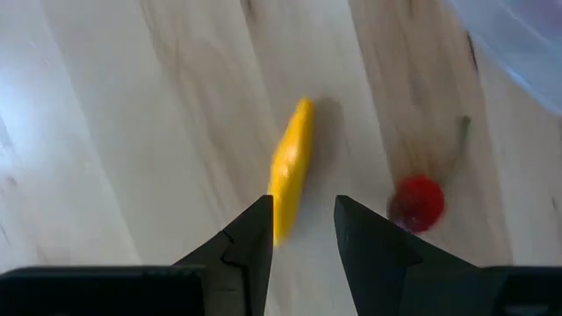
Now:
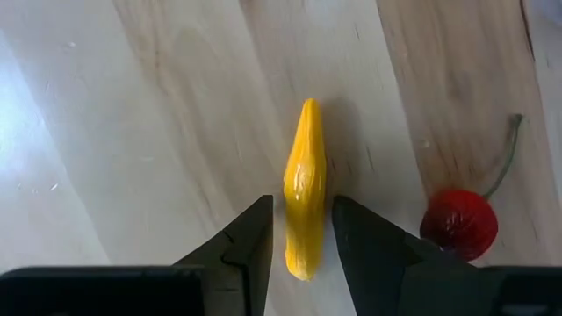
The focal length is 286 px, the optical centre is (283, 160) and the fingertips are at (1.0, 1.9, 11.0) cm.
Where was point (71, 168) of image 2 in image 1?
[104, 158]
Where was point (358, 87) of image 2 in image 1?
[340, 91]
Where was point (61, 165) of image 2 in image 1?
[95, 156]
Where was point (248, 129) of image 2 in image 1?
[249, 124]
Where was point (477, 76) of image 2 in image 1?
[434, 86]
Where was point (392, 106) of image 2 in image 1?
[366, 108]
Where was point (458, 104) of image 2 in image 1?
[419, 108]
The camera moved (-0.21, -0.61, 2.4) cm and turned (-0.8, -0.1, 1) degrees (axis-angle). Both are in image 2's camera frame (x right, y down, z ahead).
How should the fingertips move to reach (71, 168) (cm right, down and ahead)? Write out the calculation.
In image 1: (104, 158)
Lens distortion: small
Corrected for the turn = (104, 158) rotated by (0.8, 0.1, -1) degrees = (105, 157)
Shift in x = 105 - 71 = 34 px
Pixels from centre = 105 - 283 = -178 px
Depth = (focal length · move right - pixels from centre · move ahead) / shift = (286 · (-0.21) - (-178) · 2.4) / 34 = (-60.06 - (-427.2)) / 34 = 367.14 / 34 = 10.8 cm
Right of the camera = (x - centre x) · depth / focal length = (71 - 283) · 10.8 / 286 = -8.0 cm
Down from the camera = (y - centre y) · depth / focal length = (168 - 160) · 10.8 / 286 = 0.3 cm
From the fingertips = (right, down, depth) - fingertips = (-8.0, 0.3, 10.8) - (1.0, 1.9, 11.0) = (-9.0, -1.6, -0.2) cm
Between the fingers? no
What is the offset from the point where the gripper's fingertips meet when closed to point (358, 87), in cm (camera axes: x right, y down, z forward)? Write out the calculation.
In image 1: (340, 91)
Lens distortion: small
Corrected for the turn = (340, 91) rotated by (0.8, 0.1, -1) degrees = (339, 86)
Shift in x = 339 - 358 = -19 px
Pixels from centre = 339 - 283 = 56 px
Depth = (focal length · move right - pixels from centre · move ahead) / shift = (286 · (-0.21) - 56 · 2.4) / (-19) = (-60.06 - 134.4) / (-19) = -194.46 / (-19) = 10.2 cm
Right of the camera = (x - centre x) · depth / focal length = (358 - 283) · 10.2 / 286 = 2.7 cm
Down from the camera = (y - centre y) · depth / focal length = (87 - 160) · 10.2 / 286 = -2.6 cm
From the fingertips = (right, down, depth) - fingertips = (2.7, -2.6, 10.2) - (1.0, 1.9, 11.0) = (1.7, -4.5, -0.8) cm
Between the fingers? no
